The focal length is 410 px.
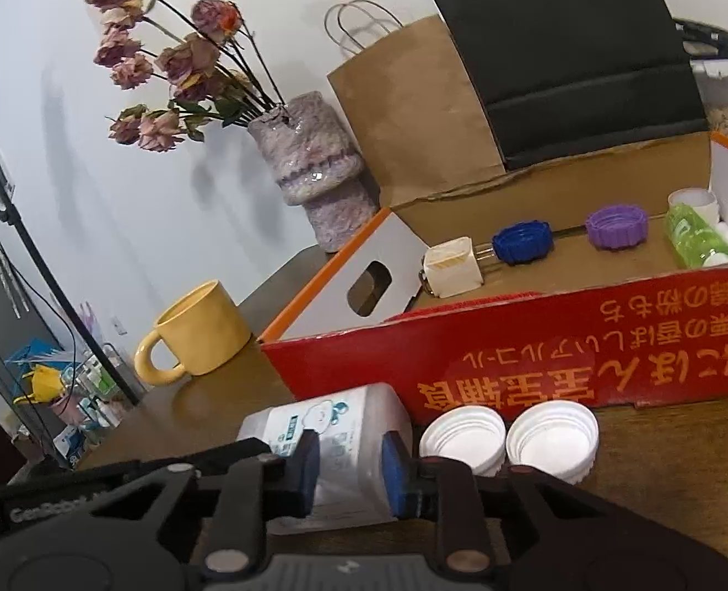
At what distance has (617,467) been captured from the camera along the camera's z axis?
136mm

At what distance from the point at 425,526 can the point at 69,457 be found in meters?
2.66

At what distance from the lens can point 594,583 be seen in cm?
4.2

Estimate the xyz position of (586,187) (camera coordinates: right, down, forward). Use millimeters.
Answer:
(191, -98, 311)

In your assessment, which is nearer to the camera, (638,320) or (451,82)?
(638,320)

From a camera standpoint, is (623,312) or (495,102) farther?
(495,102)

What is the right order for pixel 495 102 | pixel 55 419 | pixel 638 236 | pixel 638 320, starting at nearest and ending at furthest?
1. pixel 638 320
2. pixel 638 236
3. pixel 495 102
4. pixel 55 419

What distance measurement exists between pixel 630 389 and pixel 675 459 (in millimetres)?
38

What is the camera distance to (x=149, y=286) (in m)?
1.18

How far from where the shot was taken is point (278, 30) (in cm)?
56.8

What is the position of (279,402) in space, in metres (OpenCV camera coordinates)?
(-0.066, 0.083, 0.310)

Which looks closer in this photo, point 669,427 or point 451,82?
point 669,427

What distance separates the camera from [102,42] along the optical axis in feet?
1.34

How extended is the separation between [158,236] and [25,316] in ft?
6.39

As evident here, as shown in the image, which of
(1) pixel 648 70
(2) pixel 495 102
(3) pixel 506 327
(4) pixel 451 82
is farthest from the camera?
(4) pixel 451 82

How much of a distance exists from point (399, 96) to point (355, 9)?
0.565 feet

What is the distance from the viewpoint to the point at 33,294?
2012mm

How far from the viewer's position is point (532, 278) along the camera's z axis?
303 millimetres

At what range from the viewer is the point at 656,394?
144mm

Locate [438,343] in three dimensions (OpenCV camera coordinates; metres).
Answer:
(0.033, 0.021, 0.176)

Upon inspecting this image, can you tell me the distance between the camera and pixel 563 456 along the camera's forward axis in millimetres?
138

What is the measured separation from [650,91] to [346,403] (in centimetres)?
43.2

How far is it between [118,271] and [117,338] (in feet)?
1.55
